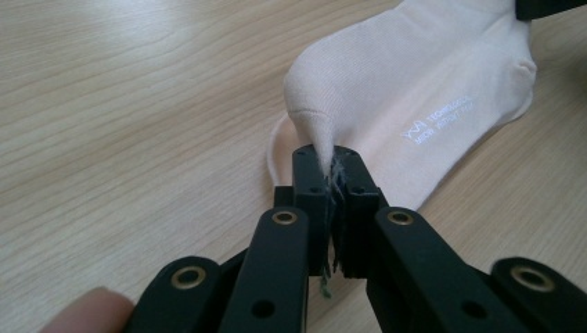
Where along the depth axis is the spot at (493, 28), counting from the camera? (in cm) About 17.2 cm
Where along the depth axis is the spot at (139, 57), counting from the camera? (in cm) About 15.7 cm
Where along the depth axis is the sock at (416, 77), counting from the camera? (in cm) About 14.5 cm
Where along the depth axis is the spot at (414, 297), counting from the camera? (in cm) About 5.3 cm
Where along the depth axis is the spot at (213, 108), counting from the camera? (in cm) About 15.1 cm
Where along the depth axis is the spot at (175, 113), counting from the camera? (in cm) About 14.6 cm
